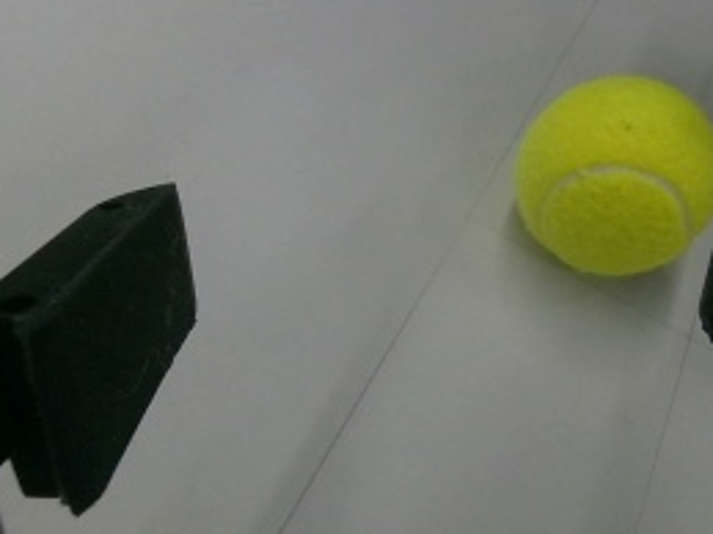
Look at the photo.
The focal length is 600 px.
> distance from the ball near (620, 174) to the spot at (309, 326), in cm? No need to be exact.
11 cm
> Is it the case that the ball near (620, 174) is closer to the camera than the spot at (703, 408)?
yes
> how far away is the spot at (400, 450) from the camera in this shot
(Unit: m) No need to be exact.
0.18 m
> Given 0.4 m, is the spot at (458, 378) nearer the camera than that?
yes
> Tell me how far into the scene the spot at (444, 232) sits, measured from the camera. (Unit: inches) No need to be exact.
9 in
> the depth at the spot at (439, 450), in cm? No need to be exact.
18 cm
